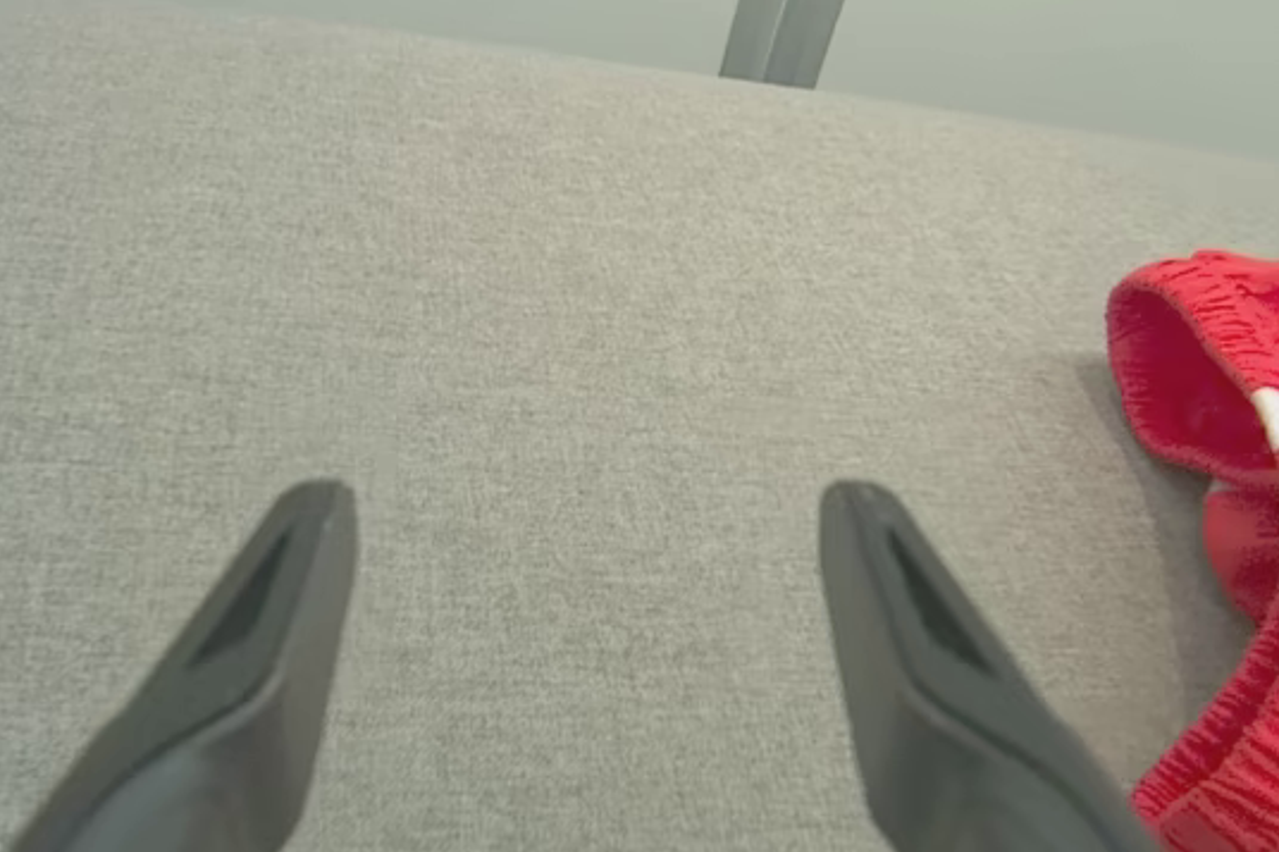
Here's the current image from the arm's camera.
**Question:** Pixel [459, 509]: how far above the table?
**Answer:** 0.0 centimeters

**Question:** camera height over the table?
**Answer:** 18.1 centimeters

